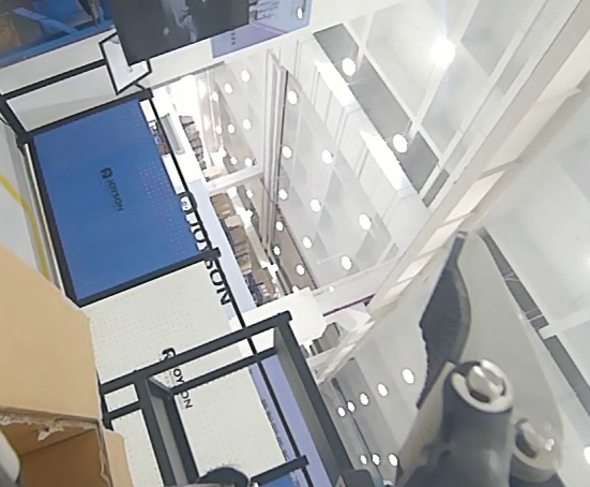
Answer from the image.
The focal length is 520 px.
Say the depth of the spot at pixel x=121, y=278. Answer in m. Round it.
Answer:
Around 3.4 m.
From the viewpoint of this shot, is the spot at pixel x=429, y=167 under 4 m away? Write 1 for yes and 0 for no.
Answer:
0
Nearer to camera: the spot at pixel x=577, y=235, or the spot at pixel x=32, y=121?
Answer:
The spot at pixel x=32, y=121.
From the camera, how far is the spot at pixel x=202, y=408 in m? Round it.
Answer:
Around 3.2 m.
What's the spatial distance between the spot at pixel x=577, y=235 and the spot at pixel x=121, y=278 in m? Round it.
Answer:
Around 4.3 m.
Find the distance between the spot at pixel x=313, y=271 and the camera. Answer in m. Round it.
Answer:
Around 6.8 m.
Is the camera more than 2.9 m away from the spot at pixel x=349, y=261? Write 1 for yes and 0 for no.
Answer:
1
